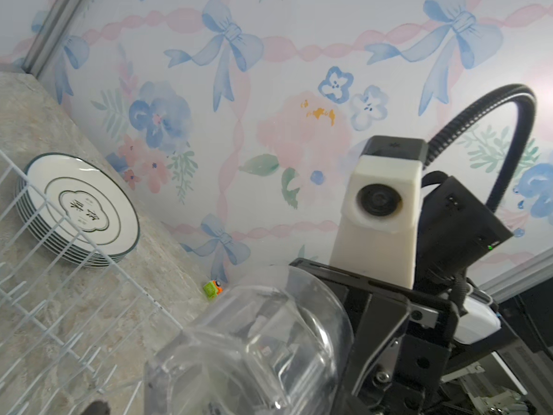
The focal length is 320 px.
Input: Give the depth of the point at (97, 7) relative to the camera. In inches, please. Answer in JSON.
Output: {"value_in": 25.5}
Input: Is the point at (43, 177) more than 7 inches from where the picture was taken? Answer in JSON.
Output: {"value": true}
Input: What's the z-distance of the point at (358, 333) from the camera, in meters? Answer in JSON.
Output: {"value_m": 0.171}
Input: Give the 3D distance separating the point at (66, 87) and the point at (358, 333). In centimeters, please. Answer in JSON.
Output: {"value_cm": 81.7}
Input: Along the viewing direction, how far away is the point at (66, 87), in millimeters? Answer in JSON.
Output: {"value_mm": 692}
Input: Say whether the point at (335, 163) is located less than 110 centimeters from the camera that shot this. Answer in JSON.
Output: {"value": true}
